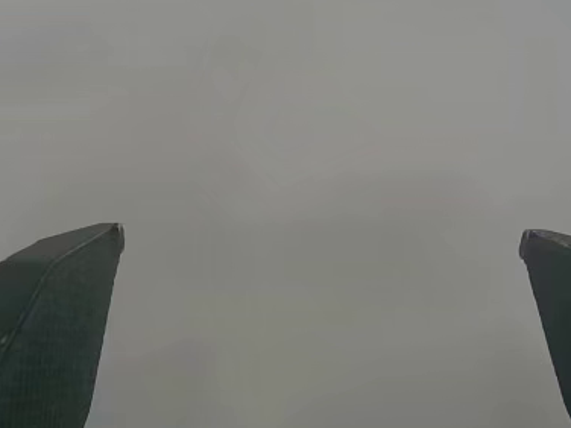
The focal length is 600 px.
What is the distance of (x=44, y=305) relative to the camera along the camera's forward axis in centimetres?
6.9

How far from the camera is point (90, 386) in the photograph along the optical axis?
0.086 m

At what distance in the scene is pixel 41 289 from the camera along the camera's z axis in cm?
7.0

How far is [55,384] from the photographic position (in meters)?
0.072

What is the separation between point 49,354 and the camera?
7.0 centimetres
